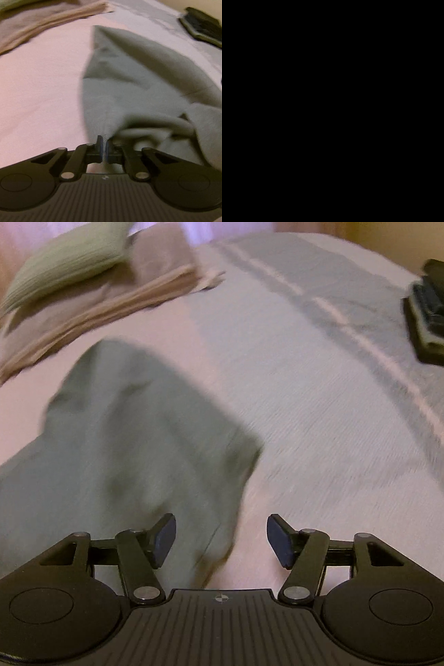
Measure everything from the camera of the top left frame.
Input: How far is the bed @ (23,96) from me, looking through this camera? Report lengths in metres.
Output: about 0.279 metres
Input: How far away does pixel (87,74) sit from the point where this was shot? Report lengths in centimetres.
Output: about 30.5 centimetres
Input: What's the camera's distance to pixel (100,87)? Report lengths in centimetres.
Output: about 29.1 centimetres
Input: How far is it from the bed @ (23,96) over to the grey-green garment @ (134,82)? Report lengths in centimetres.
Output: about 28.8 centimetres
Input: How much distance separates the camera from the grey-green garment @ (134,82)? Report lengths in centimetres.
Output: about 29.9 centimetres
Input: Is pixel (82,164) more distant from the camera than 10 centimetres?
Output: no
